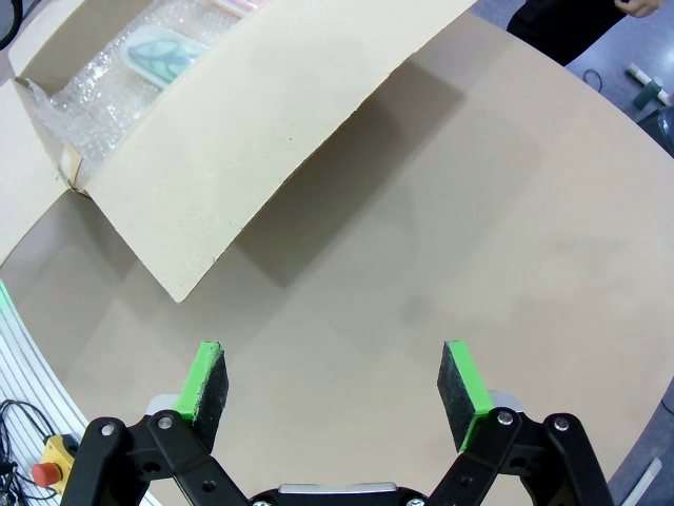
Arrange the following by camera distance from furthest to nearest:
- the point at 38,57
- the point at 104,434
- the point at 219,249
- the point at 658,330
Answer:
the point at 38,57 → the point at 658,330 → the point at 219,249 → the point at 104,434

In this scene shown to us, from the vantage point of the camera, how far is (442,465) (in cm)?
26.9

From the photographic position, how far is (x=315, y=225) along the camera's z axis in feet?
1.034

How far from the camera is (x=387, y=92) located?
32.7cm

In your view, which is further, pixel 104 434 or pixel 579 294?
pixel 579 294

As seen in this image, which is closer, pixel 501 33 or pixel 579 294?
pixel 579 294

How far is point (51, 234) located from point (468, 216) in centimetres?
45.0

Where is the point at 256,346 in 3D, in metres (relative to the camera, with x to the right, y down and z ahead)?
(-0.067, 0.071, 0.306)

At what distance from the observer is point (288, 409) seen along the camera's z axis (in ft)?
0.962

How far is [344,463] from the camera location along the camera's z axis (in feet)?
0.917

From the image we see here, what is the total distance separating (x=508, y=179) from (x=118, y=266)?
0.374 m

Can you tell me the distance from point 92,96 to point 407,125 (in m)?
0.373

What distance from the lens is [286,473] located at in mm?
284

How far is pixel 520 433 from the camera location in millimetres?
88

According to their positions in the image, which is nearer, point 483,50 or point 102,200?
point 102,200

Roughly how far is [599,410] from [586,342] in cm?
6.4

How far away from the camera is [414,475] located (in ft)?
0.886

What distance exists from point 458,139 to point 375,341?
186mm

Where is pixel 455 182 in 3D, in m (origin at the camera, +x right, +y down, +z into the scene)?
(0.099, -0.065, 0.305)

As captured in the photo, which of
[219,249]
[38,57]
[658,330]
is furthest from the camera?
[38,57]

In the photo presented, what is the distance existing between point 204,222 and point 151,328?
15.9 centimetres

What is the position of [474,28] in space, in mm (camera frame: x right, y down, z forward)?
(142, -241, 329)

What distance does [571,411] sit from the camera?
25.9 cm
